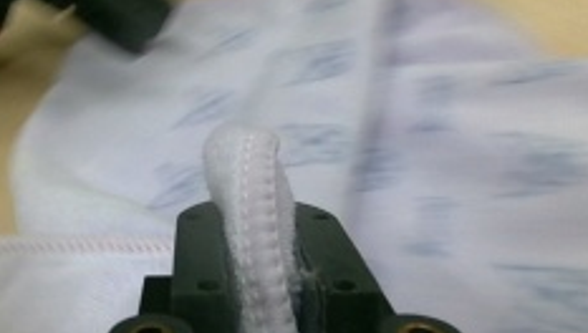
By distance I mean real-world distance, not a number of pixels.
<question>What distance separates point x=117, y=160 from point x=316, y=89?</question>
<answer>0.092 m</answer>
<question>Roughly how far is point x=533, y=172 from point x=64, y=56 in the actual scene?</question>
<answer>0.255 m</answer>
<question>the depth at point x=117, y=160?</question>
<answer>0.237 m</answer>
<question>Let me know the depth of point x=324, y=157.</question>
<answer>0.212 m</answer>
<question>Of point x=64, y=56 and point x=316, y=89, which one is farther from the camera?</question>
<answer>Point x=64, y=56</answer>
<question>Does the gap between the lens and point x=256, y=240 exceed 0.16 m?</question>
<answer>No</answer>
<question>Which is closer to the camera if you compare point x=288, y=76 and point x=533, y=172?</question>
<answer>Point x=533, y=172</answer>
